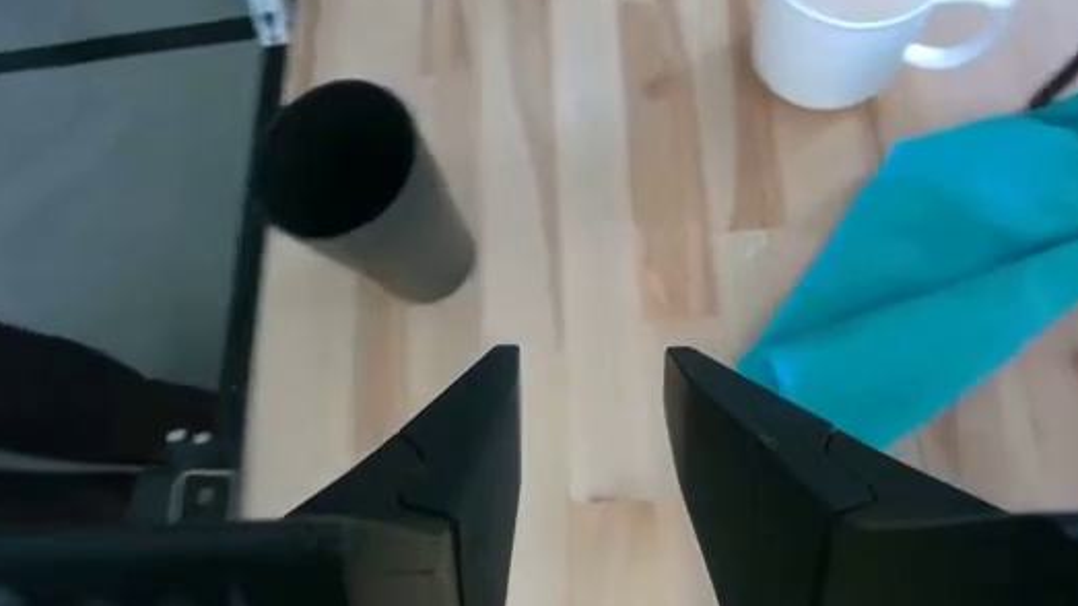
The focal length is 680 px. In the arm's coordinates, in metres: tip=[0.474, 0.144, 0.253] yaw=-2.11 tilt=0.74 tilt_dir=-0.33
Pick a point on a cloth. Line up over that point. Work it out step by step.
Cloth: pixel (994, 244)
Where the gripper would land: (659, 473)
Gap right in the image ≈ 0.176 m
Gap up in the image ≈ 0.110 m
Image right, in the arm's axes = (cos(yaw), sin(yaw)) = (cos(-2.11), sin(-2.11)) = (-0.513, -0.858)
Image up, in the arm's axes = (-sin(yaw), cos(yaw)) = (0.858, -0.513)
Move = gap right × image right + gap up × image up = 0.176 × (-0.513, -0.858) + 0.110 × (0.858, -0.513) = (0.004, -0.207) m
Goal = tip + move = (0.474, 0.144) + (0.004, -0.207) = (0.478, -0.063) m
Length of the move = √(0.004² + (-0.207)²) = 0.207 m
Lined up before the move (within 0.02 m)? 0.207 ≥ 0.02, so no
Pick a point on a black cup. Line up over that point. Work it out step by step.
Black cup: pixel (361, 186)
Where the gripper would land: (659, 473)
Gap right in the image ≈ -0.143 m
Gap up in the image ≈ 0.137 m
Image right, in the arm's axes = (cos(yaw), sin(yaw)) = (cos(-2.11), sin(-2.11)) = (-0.513, -0.858)
Image up, in the arm's axes = (-sin(yaw), cos(yaw)) = (0.858, -0.513)
Move = gap right × image right + gap up × image up = -0.143 × (-0.513, -0.858) + 0.137 × (0.858, -0.513) = (0.191, 0.052) m
Goal = tip + move = (0.474, 0.144) + (0.191, 0.052) = (0.665, 0.196) m
Length of the move = √(0.191² + 0.052²) = 0.198 m
Lined up before the move (within 0.02 m)? 0.198 ≥ 0.02, so no
